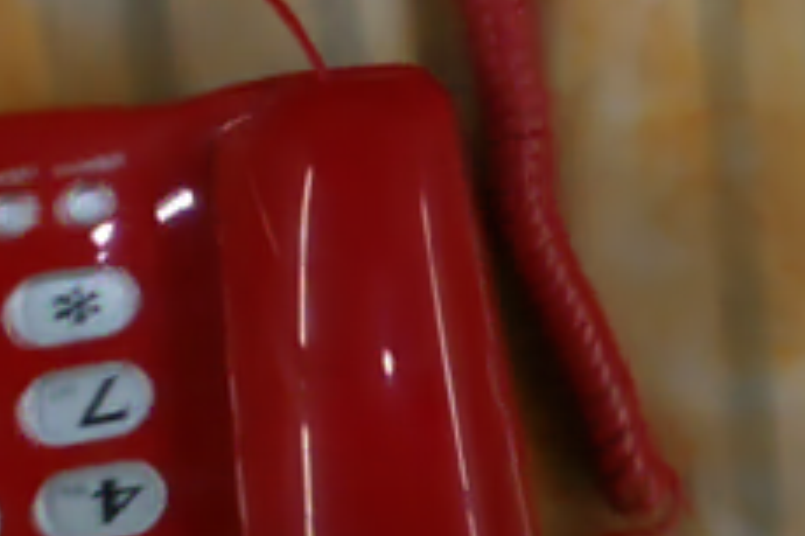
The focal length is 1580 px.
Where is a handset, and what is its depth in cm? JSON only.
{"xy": [414, 373], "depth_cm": 27.4}
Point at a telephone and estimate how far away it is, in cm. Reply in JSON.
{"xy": [78, 415], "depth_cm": 29.2}
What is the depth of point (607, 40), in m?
0.334
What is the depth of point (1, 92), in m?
0.330
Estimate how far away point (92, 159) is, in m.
0.298
